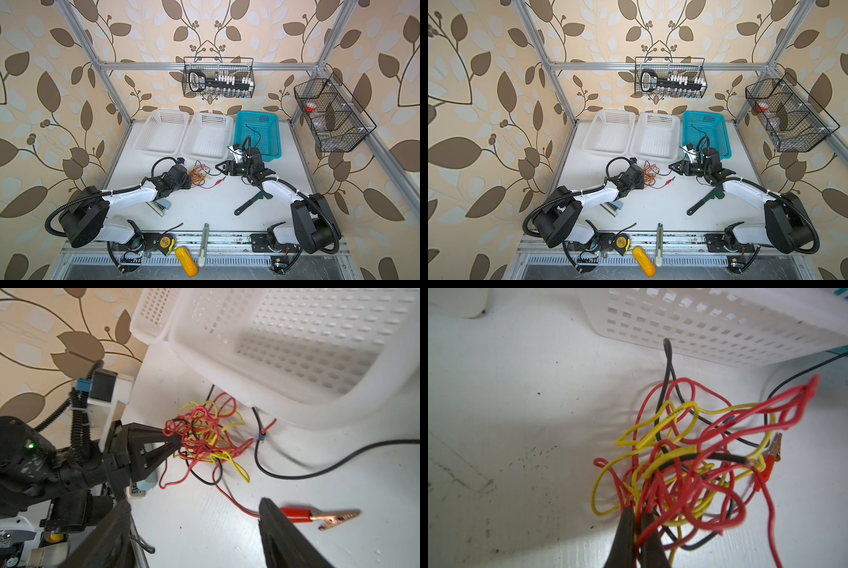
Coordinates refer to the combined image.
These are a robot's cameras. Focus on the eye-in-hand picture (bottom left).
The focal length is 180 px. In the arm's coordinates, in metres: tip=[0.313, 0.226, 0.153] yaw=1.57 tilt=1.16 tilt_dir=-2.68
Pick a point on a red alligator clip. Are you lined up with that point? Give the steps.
Red alligator clip: at (324, 516)
Going straight down, the gripper lands at: (297, 509)
Offset right in the image: about 0.020 m
Offset up in the image: about -0.006 m
Image right, in the arm's axes = (cos(yaw), sin(yaw)) = (cos(1.57), sin(1.57)) = (0.001, 1.000)
Image up, in the arm's axes = (-sin(yaw), cos(yaw)) = (-1.000, 0.001)
Move = offset right * image right + offset up * image up = 0.020 * (0.001, 1.000) + (-0.006) * (-1.000, 0.001) = (0.006, 0.020) m
New position = tip + move = (0.313, 0.226) + (0.006, 0.020) = (0.319, 0.246) m
Distance to move = sqrt(0.006^2 + 0.020^2) = 0.021 m
Lined up (within 0.02 m)? 0.021 >= 0.02, so no
